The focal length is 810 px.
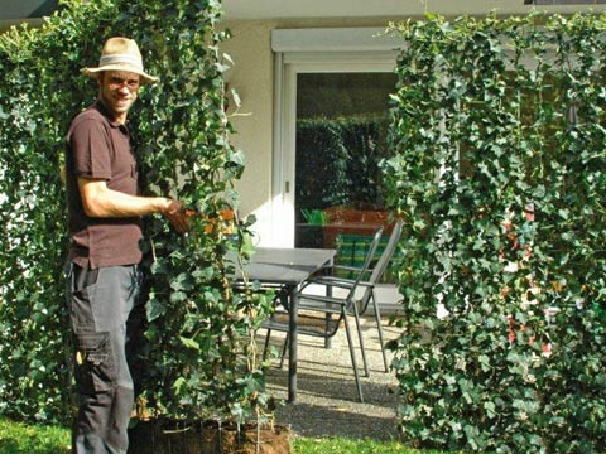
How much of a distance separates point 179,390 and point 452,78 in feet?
6.64

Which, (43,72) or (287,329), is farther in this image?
(287,329)

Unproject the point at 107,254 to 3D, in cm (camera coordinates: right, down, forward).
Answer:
(-83, 12, 346)

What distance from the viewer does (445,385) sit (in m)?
4.15

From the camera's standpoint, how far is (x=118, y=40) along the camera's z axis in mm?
3563

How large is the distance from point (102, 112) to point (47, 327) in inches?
57.5

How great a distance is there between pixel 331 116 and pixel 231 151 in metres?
5.12

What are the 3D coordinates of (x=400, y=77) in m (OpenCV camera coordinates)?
(0.50, -0.76, 4.14)

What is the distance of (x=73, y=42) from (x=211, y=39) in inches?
36.9

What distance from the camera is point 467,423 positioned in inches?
163

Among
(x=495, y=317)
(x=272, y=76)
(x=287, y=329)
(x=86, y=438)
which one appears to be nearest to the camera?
(x=86, y=438)

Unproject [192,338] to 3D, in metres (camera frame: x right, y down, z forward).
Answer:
(-0.51, 0.51, 3.74)

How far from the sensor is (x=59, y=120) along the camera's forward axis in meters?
4.34

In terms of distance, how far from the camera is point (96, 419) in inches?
135

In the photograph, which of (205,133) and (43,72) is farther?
(43,72)

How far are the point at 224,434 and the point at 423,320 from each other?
115 centimetres

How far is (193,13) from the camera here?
12.0 feet

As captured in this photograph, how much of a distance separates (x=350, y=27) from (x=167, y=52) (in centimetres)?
484

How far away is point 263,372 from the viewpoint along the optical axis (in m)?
3.81

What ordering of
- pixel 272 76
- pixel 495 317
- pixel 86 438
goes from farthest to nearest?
pixel 272 76
pixel 495 317
pixel 86 438

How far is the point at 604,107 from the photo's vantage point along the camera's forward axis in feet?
13.2

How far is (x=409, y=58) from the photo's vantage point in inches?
162

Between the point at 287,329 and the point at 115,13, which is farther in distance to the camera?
the point at 287,329
